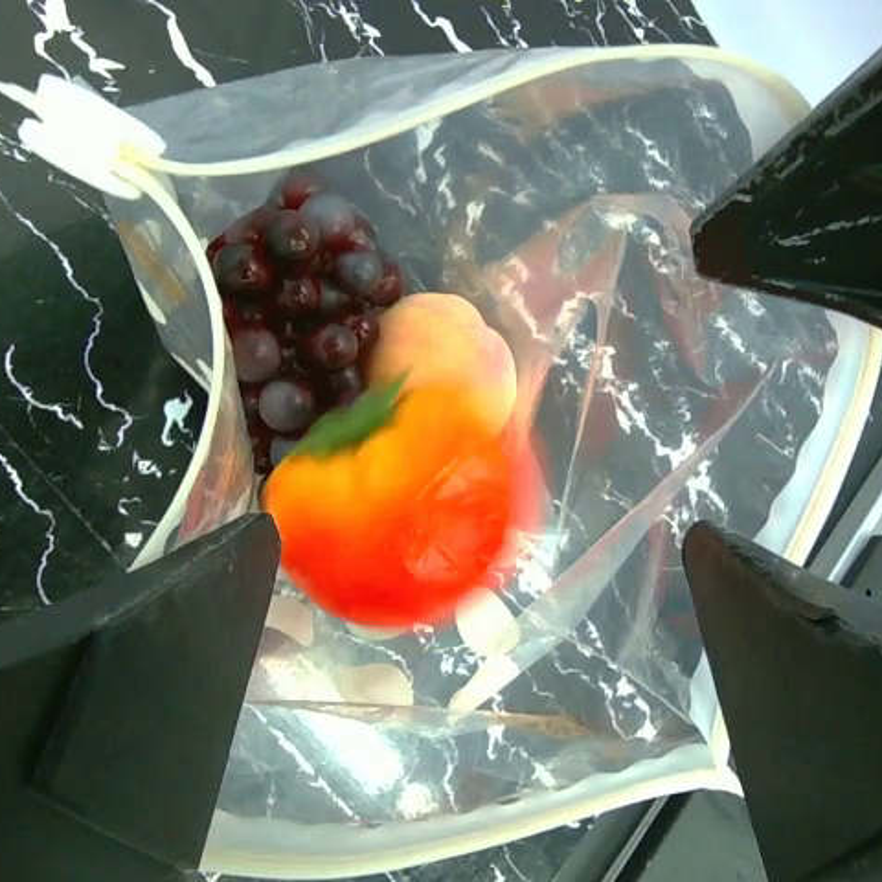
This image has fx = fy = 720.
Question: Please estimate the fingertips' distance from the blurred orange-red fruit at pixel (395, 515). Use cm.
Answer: About 6.5 cm.

